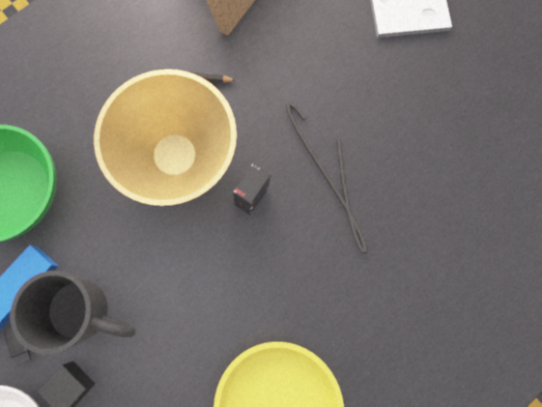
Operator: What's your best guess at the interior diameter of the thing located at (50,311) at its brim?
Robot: About 6.3 centimetres.
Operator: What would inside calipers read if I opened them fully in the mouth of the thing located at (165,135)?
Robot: About 12.8 centimetres.
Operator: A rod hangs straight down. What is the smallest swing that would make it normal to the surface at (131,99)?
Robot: About 63°.
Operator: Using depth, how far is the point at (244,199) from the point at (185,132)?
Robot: About 12.4 centimetres.
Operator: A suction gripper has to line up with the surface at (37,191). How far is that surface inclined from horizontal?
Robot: About 0°.
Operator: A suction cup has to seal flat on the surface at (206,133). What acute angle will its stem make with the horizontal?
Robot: About 35°.
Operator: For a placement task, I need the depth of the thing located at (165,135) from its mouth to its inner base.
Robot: About 6.7 centimetres.
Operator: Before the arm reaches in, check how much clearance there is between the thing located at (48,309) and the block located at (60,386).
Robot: About 1.6 centimetres.
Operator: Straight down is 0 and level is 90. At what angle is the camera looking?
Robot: About 11°.
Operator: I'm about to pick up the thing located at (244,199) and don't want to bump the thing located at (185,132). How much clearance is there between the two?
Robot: About 1.7 centimetres.
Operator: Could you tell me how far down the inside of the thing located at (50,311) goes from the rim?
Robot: About 6.9 centimetres.
